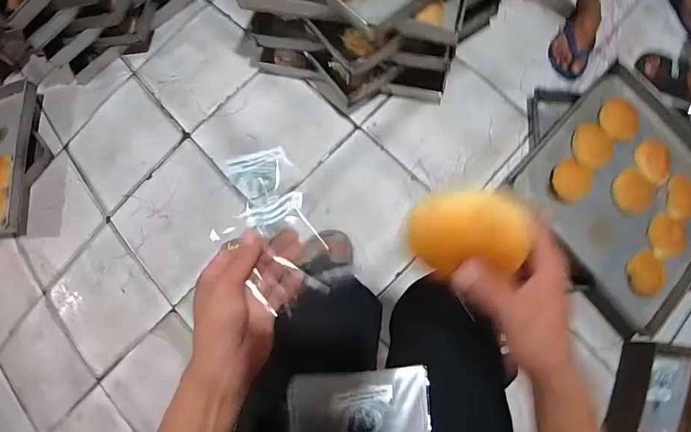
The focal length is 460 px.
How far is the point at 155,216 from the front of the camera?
3.492 ft

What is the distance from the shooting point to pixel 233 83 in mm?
1107

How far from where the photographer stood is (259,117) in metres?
1.080

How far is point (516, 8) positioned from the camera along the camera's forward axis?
1.070 m

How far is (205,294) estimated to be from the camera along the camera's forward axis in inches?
15.12

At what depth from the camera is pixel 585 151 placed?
0.907 meters

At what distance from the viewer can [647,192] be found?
34.34 inches

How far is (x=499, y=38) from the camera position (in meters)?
1.061

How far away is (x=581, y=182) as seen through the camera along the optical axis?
2.930ft
